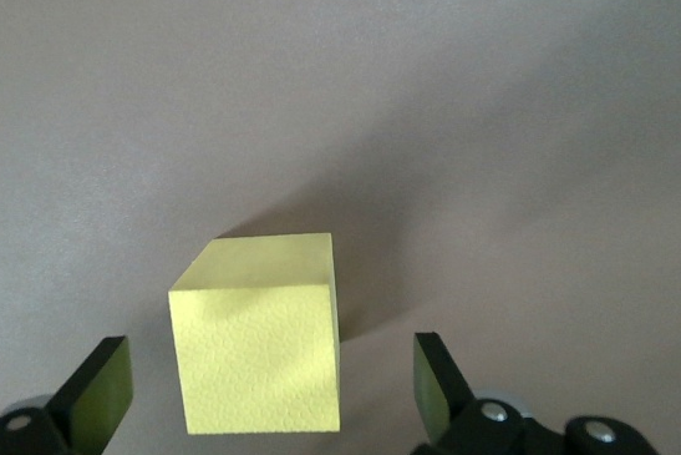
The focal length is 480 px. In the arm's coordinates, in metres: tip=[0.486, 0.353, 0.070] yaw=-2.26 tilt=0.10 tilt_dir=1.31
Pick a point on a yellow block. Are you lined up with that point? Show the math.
Yellow block: pixel (254, 301)
Where the gripper would land: (274, 337)
Gap right in the image ≈ -0.007 m
Gap up in the image ≈ 0.013 m
Image right, in the arm's axes = (cos(yaw), sin(yaw)) = (cos(-2.26), sin(-2.26)) = (-0.636, -0.772)
Image up, in the arm's axes = (-sin(yaw), cos(yaw)) = (0.772, -0.636)
Move = gap right × image right + gap up × image up = -0.007 × (-0.636, -0.772) + 0.013 × (0.772, -0.636) = (0.014, -0.003) m
Goal = tip + move = (0.486, 0.353) + (0.014, -0.003) = (0.500, 0.350) m
Length of the move = √(0.014² + (-0.003)²) = 0.014 m
Lined up (within 0.02 m)? 0.014 < 0.02, so yes
